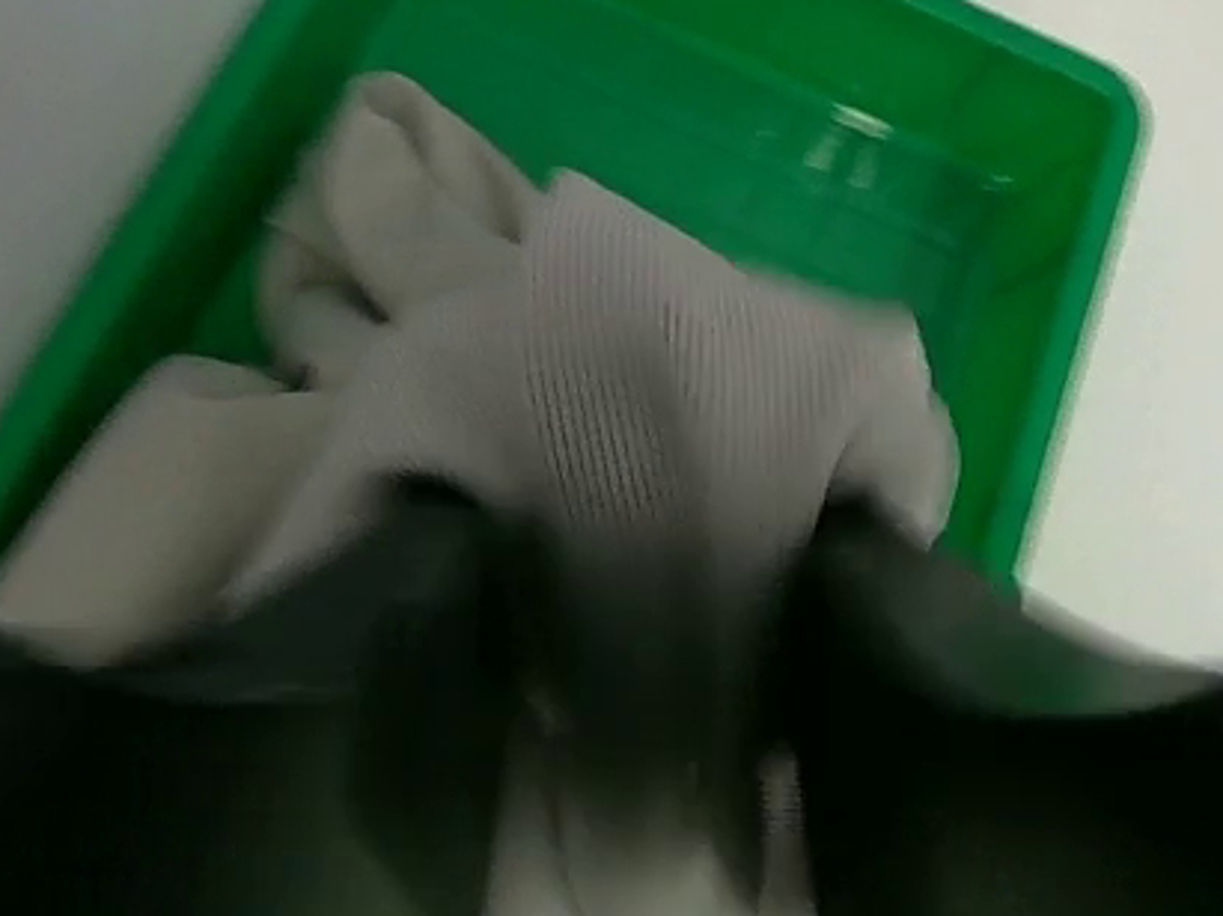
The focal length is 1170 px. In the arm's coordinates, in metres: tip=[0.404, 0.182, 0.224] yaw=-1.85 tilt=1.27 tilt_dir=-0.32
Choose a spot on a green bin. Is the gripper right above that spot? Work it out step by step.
Green bin: at (849, 129)
Going straight down, the gripper lands at: (638, 436)
Offset right in the picture ≈ 0.096 m
Offset up in the picture ≈ 0.162 m
Picture right, in the arm's axes = (cos(yaw), sin(yaw)) = (cos(-1.85), sin(-1.85)) = (-0.276, -0.961)
Picture up, in the arm's axes = (-sin(yaw), cos(yaw)) = (0.961, -0.276)
Move = offset right · picture right + offset up · picture up = 0.096 · (-0.276, -0.961) + 0.162 · (0.961, -0.276) = (0.129, -0.137) m
Target = tip + move = (0.404, 0.182) + (0.129, -0.137) = (0.533, 0.045) m
Length of the move = √(0.129² + (-0.137)²) = 0.188 m
Lined up (within 0.02 m)? 0.188 ≥ 0.02, so no
